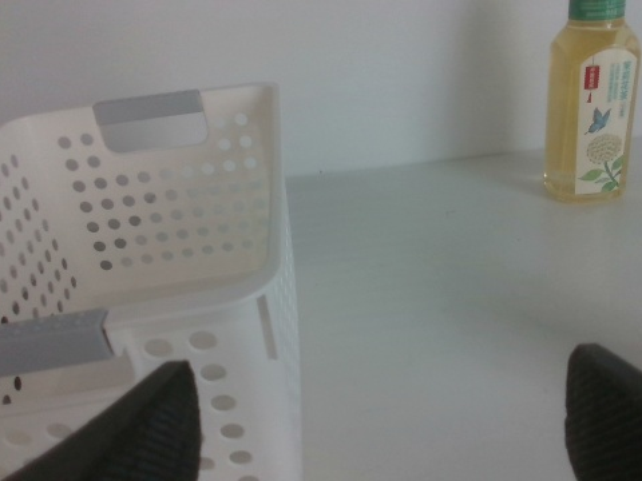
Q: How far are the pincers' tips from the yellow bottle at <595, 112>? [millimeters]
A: 399mm.
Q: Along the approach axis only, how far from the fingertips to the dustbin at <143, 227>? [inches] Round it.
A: The dustbin at <143, 227> is 13in ahead.
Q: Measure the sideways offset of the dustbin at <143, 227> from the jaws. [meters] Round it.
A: 0.17m left, more or less.
